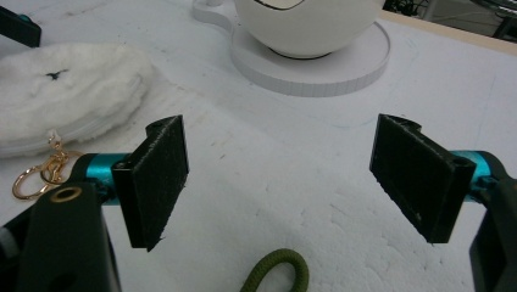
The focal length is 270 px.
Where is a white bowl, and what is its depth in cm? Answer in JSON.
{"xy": [305, 24], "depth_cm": 20.2}
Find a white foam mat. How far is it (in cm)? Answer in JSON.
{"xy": [293, 151], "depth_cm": 19.8}
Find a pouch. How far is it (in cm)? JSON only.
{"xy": [66, 99], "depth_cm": 20.5}
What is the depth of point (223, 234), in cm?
15.9
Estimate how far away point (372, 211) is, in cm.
16.6
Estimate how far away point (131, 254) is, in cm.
15.3
